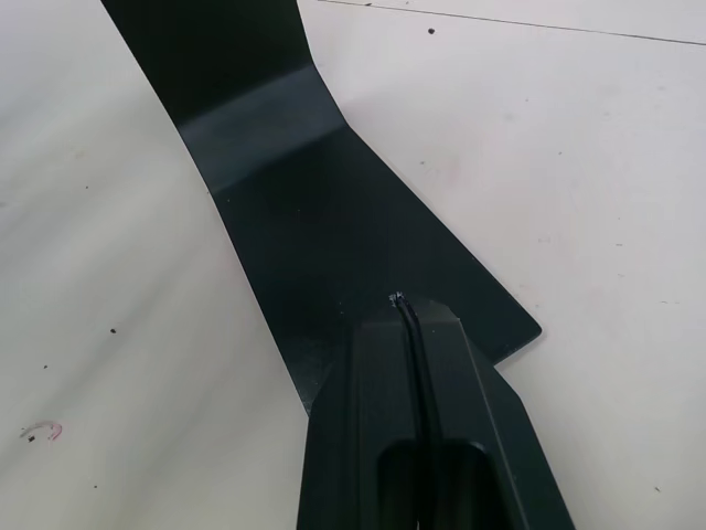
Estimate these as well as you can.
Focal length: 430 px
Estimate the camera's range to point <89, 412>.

11.2 cm

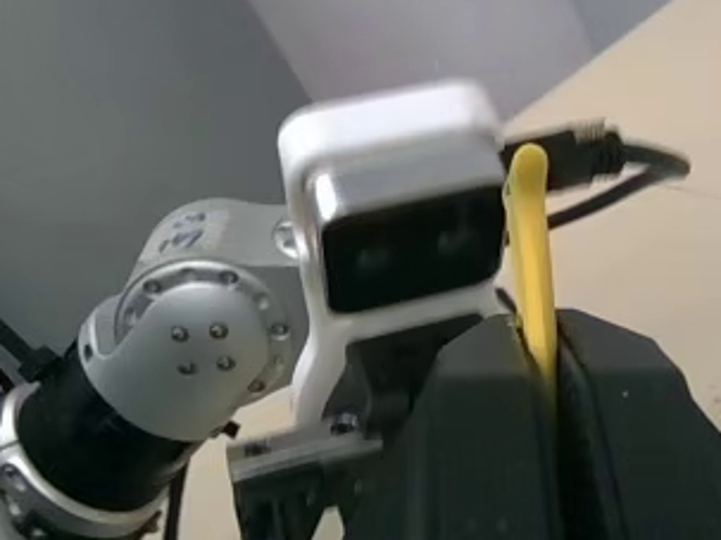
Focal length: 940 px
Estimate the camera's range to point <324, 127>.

19.1 cm

